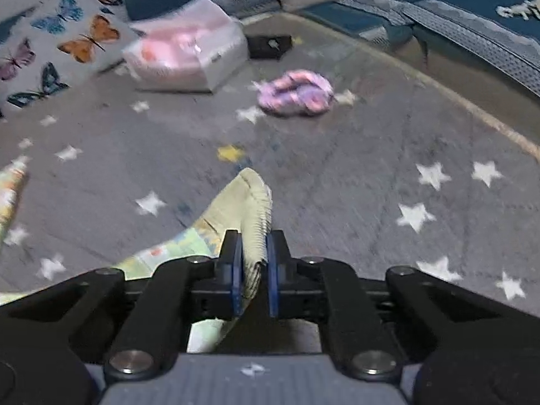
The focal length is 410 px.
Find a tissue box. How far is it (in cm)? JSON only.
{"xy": [189, 50], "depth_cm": 42.0}
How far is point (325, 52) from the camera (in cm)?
45.1
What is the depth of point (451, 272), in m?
0.19
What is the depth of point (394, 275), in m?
0.09
